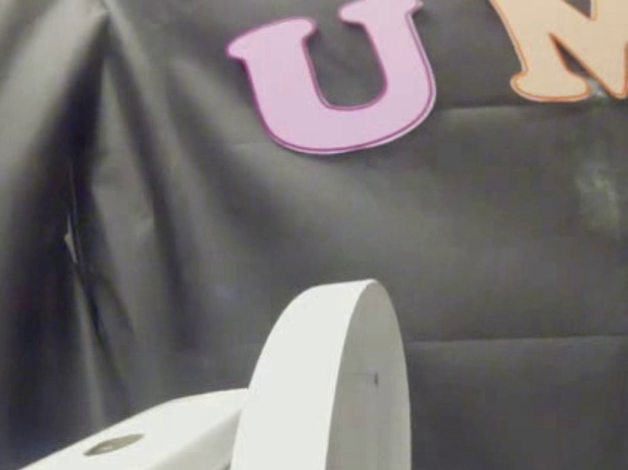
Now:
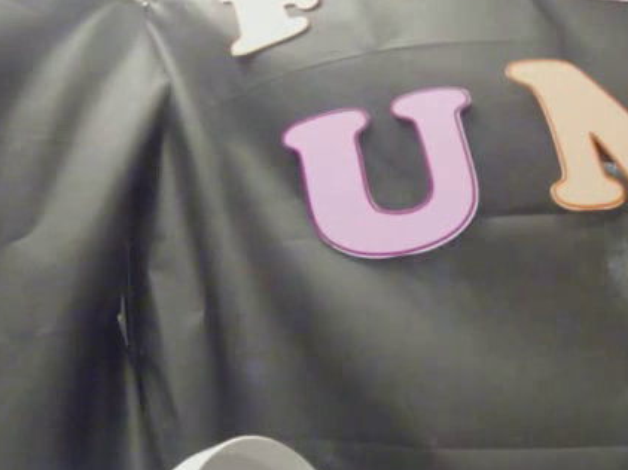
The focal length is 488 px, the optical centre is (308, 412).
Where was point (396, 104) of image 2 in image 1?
[344, 10]
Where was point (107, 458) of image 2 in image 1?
[60, 377]
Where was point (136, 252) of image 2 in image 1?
[79, 171]
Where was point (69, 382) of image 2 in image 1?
[14, 305]
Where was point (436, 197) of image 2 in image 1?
[391, 91]
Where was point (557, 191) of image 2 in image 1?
[517, 82]
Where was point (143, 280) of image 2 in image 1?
[88, 197]
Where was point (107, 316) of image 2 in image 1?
[52, 235]
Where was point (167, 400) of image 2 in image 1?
[120, 313]
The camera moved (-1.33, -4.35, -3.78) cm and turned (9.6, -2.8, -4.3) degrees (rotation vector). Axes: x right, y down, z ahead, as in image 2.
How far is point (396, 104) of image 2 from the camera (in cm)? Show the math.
Match in image 1: (344, 10)
Lens distortion: too large to triangulate
Depth: about 65.5 cm
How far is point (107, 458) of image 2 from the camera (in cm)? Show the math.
Match in image 1: (60, 377)
Lens distortion: too large to triangulate
Depth: about 63.6 cm
